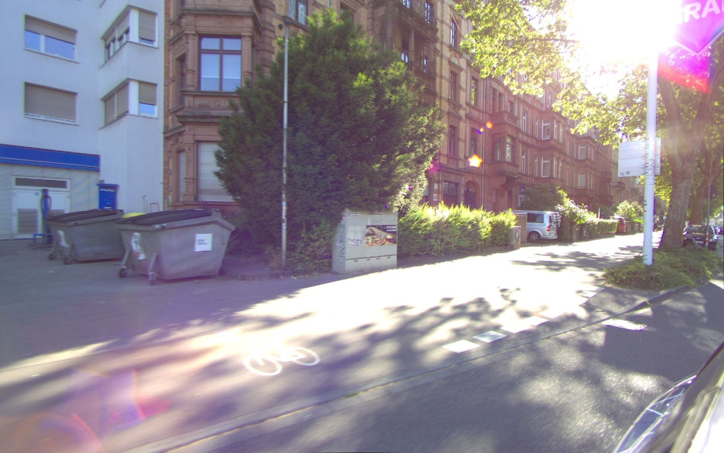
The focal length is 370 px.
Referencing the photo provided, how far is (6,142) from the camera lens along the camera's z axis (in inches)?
619

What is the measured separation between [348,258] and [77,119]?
54.1ft

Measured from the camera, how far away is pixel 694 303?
23.6ft

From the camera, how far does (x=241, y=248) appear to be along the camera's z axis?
36.2 feet

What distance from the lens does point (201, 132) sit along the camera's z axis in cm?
1313

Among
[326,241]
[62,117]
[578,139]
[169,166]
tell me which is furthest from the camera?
[578,139]

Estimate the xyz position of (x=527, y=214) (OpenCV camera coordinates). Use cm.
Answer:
(882, -38, 1938)

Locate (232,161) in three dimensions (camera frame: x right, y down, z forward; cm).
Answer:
(-311, -144, 930)

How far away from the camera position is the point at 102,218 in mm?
10409

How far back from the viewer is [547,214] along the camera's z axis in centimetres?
2305

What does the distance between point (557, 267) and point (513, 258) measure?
1962 millimetres

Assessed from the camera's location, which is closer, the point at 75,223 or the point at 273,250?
the point at 273,250

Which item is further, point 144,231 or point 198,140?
point 198,140

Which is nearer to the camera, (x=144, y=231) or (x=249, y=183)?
(x=144, y=231)

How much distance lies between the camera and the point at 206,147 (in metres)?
13.4

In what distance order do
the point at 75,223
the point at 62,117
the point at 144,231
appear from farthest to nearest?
the point at 62,117 → the point at 75,223 → the point at 144,231

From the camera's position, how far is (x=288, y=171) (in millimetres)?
8758

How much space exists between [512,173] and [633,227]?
28.0 m

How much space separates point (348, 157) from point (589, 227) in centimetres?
2569

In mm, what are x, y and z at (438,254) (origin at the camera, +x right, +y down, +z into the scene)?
(2813, 1069, 12974)

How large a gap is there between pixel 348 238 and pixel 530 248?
11850 millimetres

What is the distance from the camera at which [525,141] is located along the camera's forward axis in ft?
114

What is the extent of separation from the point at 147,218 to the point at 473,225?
11.0 m
